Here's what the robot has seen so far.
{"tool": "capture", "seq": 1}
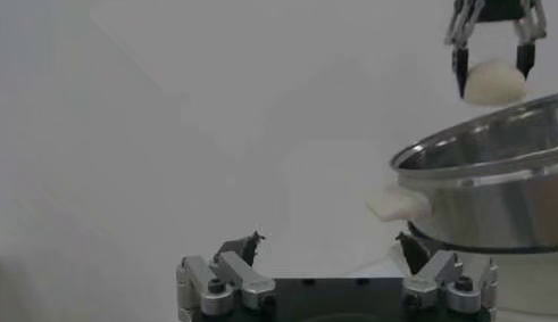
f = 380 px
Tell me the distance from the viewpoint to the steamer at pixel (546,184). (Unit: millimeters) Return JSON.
{"result_mm": 235}
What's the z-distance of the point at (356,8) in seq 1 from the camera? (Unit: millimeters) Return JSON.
{"result_mm": 638}
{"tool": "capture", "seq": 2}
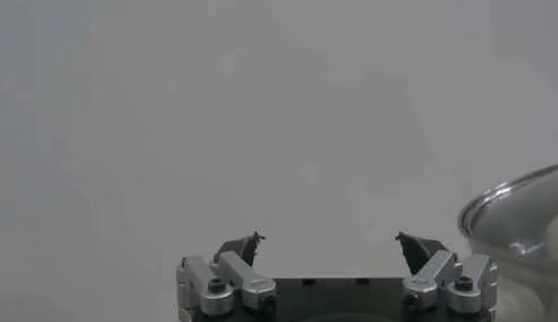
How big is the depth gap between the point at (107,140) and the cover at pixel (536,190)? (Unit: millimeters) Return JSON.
{"result_mm": 188}
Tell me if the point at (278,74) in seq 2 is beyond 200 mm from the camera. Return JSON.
{"result": true}
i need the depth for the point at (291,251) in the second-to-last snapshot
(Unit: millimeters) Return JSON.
{"result_mm": 686}
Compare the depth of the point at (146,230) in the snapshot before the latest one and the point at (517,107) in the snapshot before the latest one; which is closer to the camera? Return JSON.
{"result": "point at (517,107) in the snapshot before the latest one"}
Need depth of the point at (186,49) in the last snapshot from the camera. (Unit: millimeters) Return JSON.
{"result_mm": 521}
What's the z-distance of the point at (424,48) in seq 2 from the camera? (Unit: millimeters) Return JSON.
{"result_mm": 540}
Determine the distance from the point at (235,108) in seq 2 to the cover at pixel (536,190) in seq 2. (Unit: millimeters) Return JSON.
{"result_mm": 377}
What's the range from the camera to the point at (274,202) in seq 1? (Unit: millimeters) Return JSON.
{"result_mm": 670}
